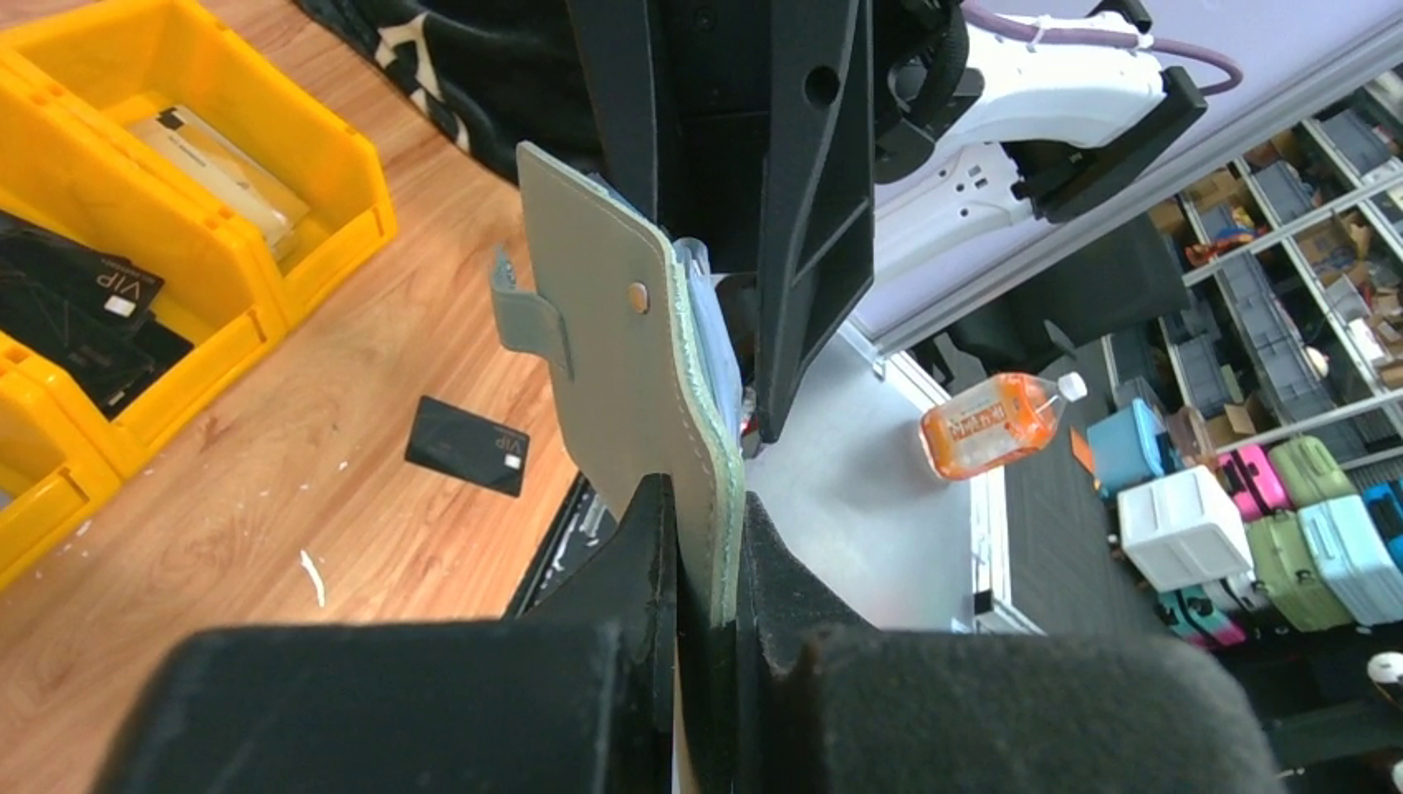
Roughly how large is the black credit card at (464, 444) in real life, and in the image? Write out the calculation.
Physical span ≈ 8.2 cm
Edge pixels: (413, 427), (524, 464)
Span in the image = √((524 − 413)² + (464 − 427)²) = 117 px
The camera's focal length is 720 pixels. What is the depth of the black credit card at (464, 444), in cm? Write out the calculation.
Depth = focal length × physical span ÷ span in the image = 720 × 8.2 ÷ 117 = 50.5 cm
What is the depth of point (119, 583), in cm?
34.6
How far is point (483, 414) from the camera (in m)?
0.526
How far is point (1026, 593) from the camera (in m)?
2.797
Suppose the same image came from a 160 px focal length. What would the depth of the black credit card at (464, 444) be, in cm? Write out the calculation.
Depth = focal length × physical span ÷ span in the image = 160 × 8.2 ÷ 117 = 11.2 cm
